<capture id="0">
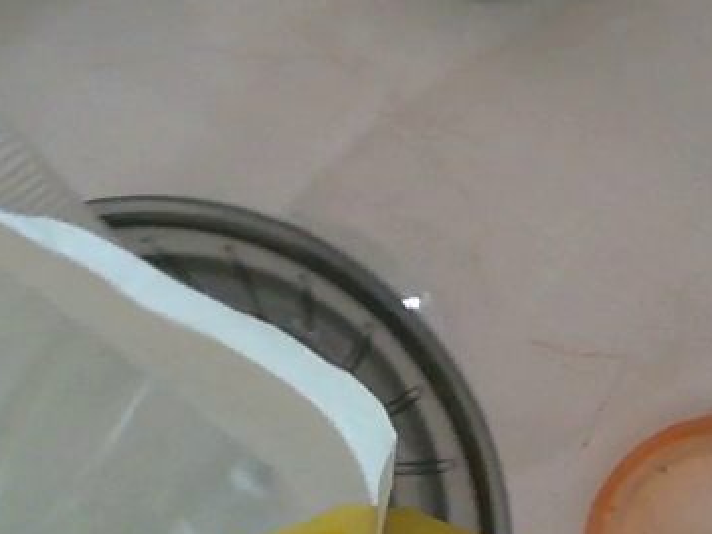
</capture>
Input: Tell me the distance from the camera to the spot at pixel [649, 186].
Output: 0.29m.
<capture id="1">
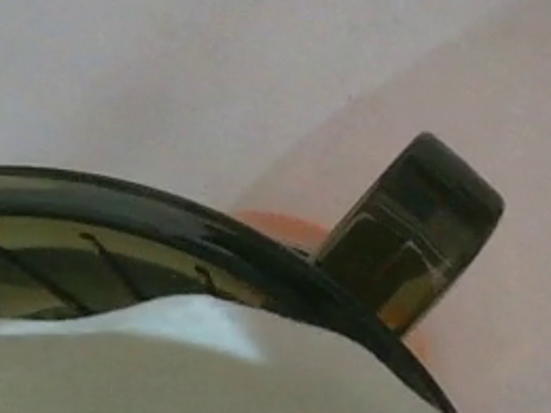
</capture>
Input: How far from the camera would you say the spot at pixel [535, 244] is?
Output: 0.24m.
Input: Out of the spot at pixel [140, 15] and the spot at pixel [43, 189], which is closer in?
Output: The spot at pixel [43, 189].
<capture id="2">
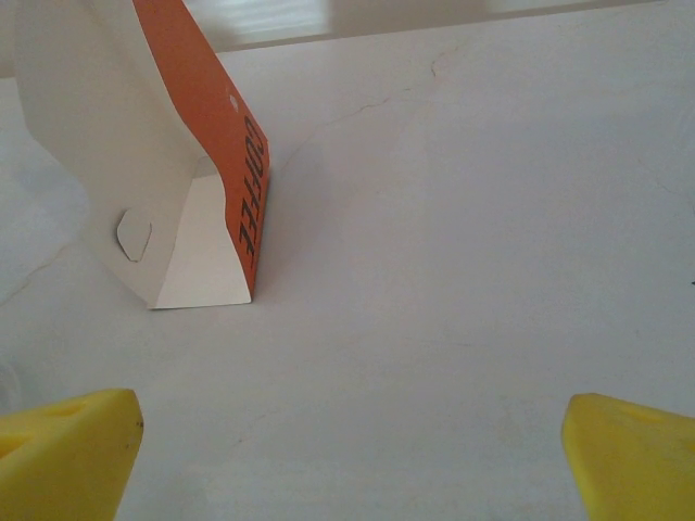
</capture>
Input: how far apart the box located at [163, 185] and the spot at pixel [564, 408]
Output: 0.23m.
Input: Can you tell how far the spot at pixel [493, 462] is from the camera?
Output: 0.15m.
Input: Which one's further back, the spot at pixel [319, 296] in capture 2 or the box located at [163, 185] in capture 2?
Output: The box located at [163, 185] in capture 2.
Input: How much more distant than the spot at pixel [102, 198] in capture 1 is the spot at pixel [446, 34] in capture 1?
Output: 0.16m.
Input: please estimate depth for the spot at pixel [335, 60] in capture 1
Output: 0.24m.
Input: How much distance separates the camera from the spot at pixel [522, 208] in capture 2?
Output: 0.22m.
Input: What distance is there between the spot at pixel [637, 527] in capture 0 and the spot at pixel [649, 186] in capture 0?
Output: 0.13m.
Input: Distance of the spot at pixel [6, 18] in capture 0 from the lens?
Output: 0.30m.
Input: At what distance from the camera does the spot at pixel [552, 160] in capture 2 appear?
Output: 0.24m.
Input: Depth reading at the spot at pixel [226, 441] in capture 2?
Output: 0.17m.
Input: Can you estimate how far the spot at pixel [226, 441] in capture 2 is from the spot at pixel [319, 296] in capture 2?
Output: 0.07m.
